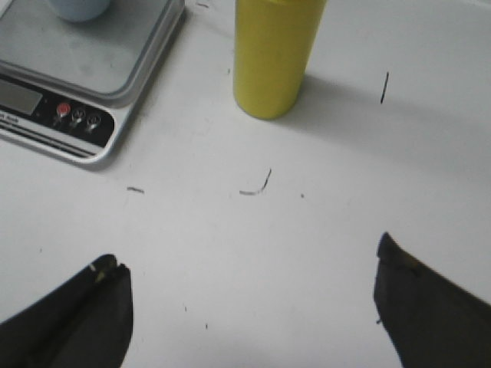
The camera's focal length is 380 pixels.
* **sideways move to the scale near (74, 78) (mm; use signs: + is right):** -152
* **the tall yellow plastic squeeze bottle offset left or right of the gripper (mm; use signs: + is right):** +17
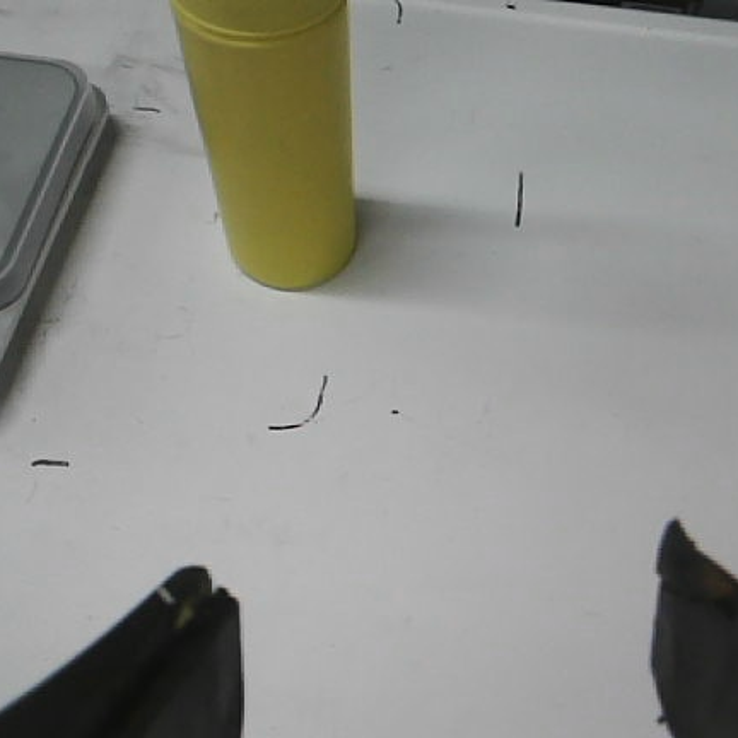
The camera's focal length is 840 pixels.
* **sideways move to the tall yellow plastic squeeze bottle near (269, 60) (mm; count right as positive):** -60
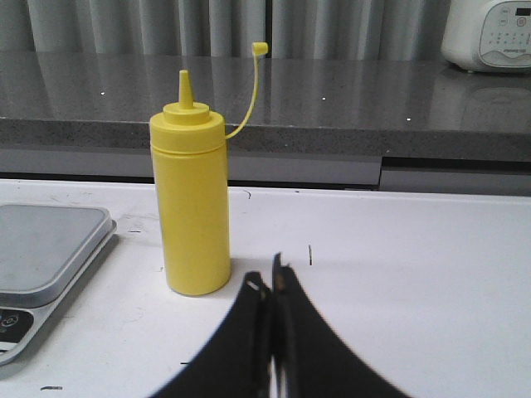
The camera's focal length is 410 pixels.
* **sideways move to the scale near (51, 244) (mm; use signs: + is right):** -210
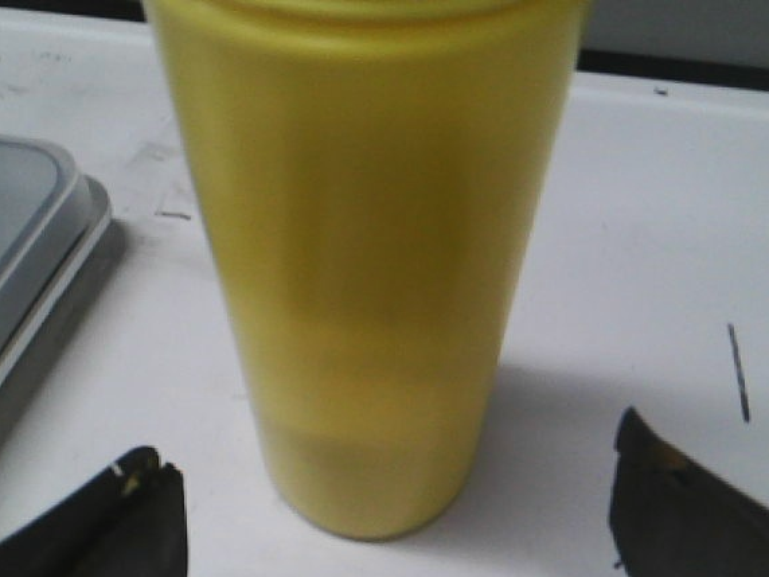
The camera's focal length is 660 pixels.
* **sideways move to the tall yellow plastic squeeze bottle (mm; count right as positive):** -5
